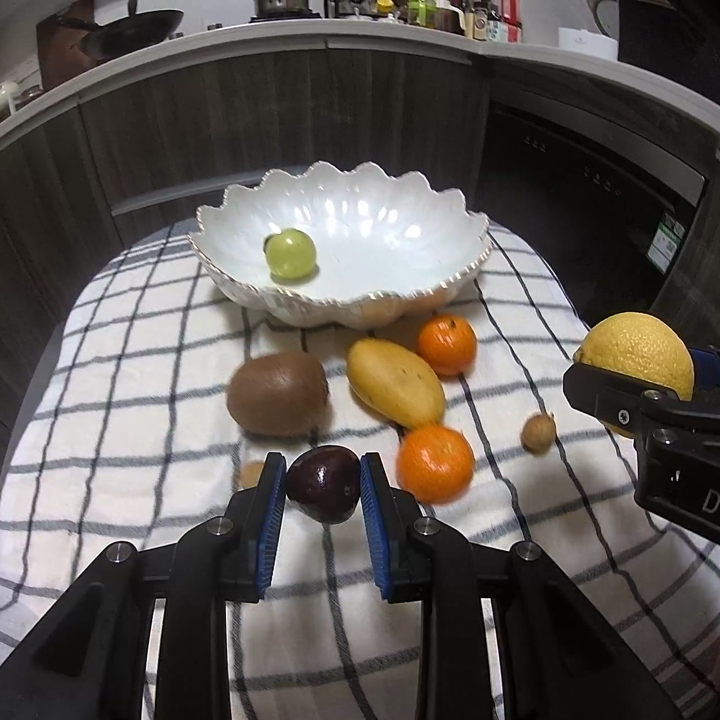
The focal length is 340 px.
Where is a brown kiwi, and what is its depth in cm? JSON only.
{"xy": [278, 393], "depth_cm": 19.3}
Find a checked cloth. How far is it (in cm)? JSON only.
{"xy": [130, 448], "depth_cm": 21.6}
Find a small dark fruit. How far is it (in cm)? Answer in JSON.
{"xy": [324, 476], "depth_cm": 11.1}
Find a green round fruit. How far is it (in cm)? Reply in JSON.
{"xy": [291, 253], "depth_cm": 29.3}
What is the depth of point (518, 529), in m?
0.172
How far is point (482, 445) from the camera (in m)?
0.213
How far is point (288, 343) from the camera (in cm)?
27.5
